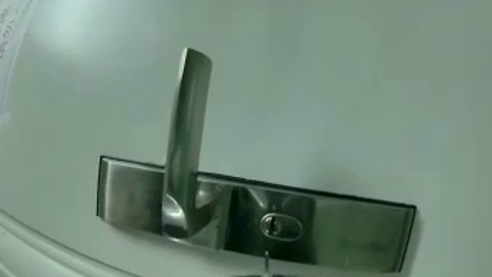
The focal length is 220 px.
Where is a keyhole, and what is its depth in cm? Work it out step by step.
Position in the image: (280, 226)
Opposite edges: (259, 224), (301, 229)
Span in the image = √((301 - 259)² + (229 - 224)²) = 42 px
Physical span ≈ 3.7 cm
Distance from the camera = focal length · physical span / span in the image = 220 · 3.7 / 42 = 19.4 cm
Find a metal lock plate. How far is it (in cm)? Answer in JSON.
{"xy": [362, 232], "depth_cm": 18.6}
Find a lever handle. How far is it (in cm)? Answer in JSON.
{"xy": [185, 134], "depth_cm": 13.7}
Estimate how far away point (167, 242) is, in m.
0.207
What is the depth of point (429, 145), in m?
0.186
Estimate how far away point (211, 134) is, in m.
0.199
